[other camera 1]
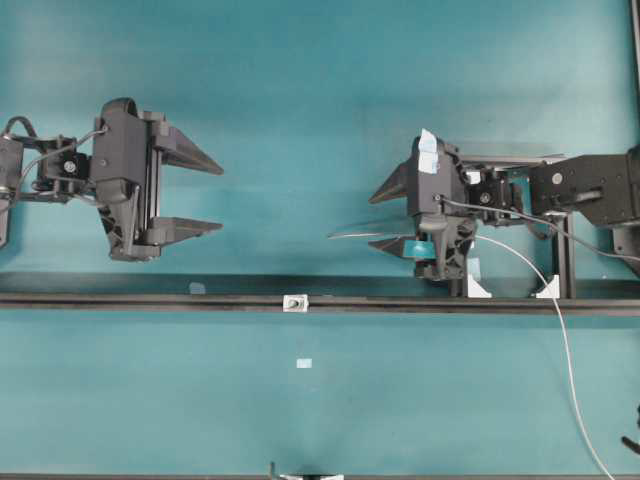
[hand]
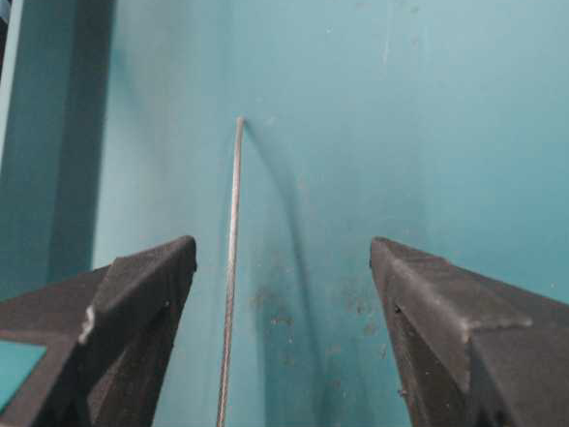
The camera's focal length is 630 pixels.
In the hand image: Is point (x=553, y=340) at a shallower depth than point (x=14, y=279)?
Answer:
Yes.
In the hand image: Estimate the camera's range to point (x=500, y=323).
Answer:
9.2cm.
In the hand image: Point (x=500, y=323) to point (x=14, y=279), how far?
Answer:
16.0cm.
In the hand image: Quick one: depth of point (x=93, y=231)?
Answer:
20.4cm.
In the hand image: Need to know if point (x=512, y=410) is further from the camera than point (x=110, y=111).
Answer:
No.
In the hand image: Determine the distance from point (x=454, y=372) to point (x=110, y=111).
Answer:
15.8cm.
